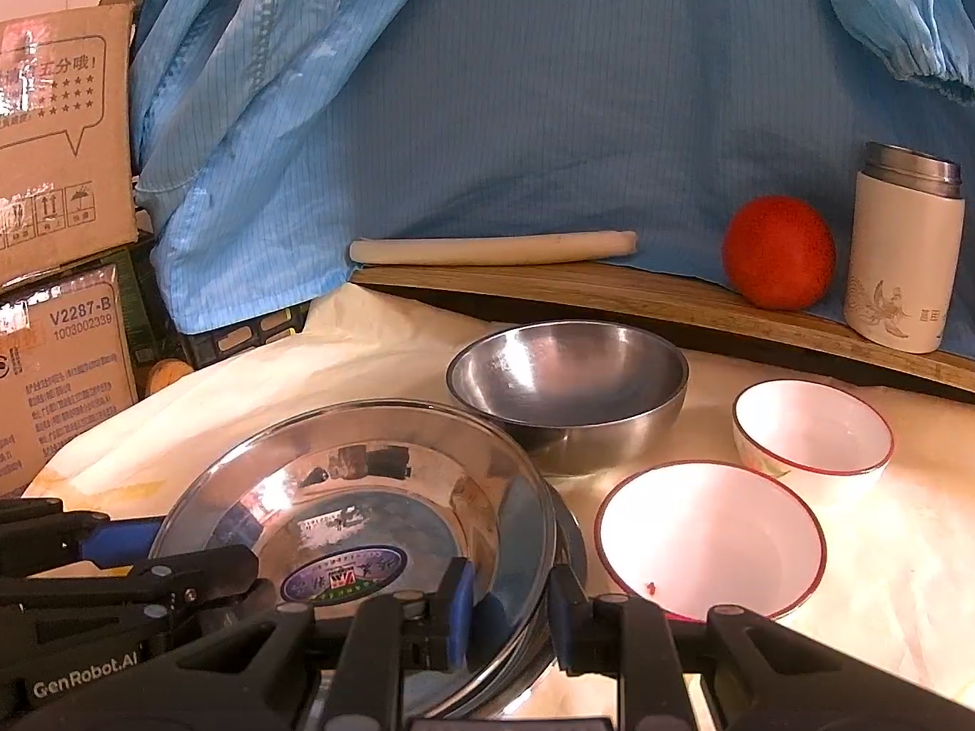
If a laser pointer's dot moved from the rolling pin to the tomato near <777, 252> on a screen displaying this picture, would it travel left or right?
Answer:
Right.
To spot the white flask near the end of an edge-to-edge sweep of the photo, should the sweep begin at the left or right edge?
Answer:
Left.
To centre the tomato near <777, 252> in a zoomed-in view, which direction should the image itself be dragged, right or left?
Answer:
Left.
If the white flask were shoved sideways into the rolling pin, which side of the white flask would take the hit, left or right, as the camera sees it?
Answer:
Left.
